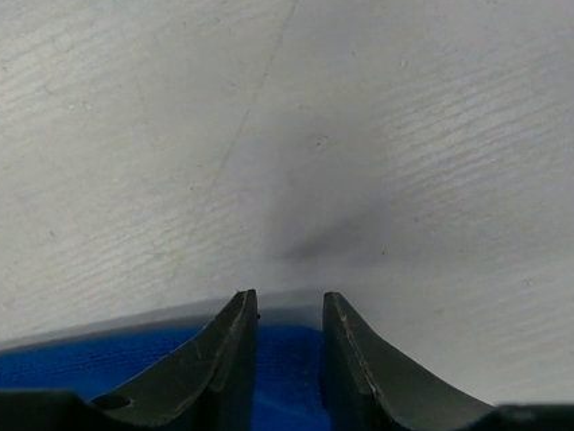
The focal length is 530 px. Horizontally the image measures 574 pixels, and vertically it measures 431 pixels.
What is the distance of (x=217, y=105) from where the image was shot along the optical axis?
0.482 feet

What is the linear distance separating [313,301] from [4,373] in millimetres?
115

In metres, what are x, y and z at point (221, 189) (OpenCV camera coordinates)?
(-0.019, -0.008, 0.156)

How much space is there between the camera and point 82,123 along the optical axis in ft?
0.50

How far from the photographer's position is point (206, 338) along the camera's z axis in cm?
10.6

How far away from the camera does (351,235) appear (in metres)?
0.16

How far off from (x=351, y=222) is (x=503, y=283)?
5.1 cm

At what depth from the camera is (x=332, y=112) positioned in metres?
0.14

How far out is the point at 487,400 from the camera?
17.7 centimetres

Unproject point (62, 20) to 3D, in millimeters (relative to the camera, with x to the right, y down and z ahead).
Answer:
(-59, -51, 142)

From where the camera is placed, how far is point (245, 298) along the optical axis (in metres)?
0.14

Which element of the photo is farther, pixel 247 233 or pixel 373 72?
pixel 247 233

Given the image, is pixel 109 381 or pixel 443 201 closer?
pixel 443 201

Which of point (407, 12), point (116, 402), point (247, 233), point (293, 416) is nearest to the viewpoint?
point (116, 402)

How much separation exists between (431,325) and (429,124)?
65 millimetres

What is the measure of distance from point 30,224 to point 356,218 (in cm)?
10.2

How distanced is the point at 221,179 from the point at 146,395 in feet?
0.28

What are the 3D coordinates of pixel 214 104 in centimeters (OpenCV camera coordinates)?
(-2.0, -3.0, 14.7)

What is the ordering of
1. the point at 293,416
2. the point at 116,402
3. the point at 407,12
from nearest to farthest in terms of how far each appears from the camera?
the point at 116,402 → the point at 407,12 → the point at 293,416

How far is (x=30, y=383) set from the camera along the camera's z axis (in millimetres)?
187

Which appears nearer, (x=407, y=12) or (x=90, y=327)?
(x=407, y=12)

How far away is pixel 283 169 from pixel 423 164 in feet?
0.13

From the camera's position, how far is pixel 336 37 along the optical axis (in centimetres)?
13.7
